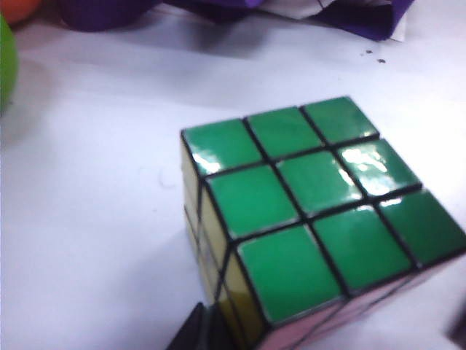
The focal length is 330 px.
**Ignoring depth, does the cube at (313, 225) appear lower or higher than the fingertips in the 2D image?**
Higher

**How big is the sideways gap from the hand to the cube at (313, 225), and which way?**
Right: 2.7 centimeters

